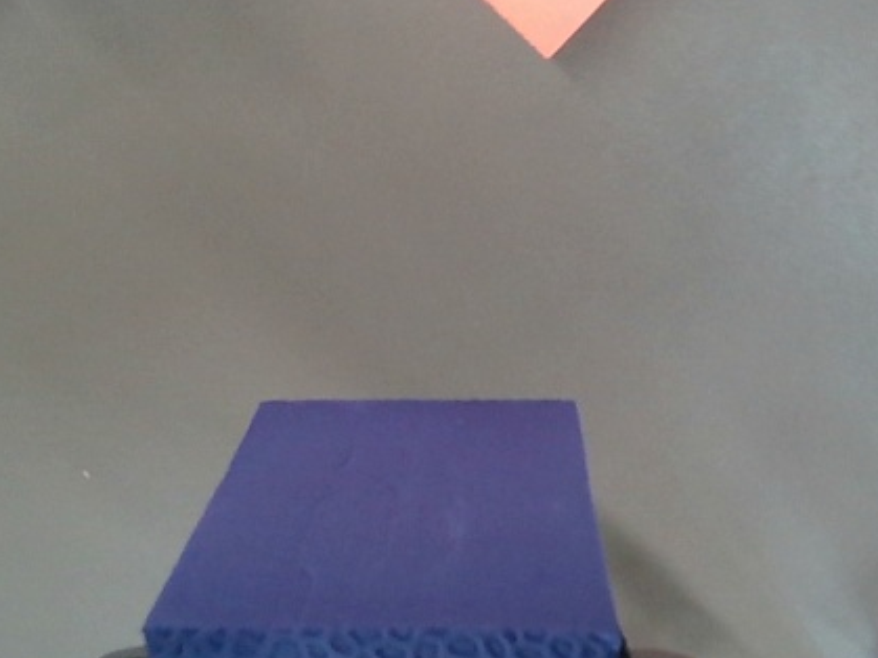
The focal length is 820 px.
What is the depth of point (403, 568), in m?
0.11
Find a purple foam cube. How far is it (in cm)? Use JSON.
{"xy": [384, 631], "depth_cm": 9.8}
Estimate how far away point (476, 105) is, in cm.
33.5
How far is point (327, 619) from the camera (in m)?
0.10
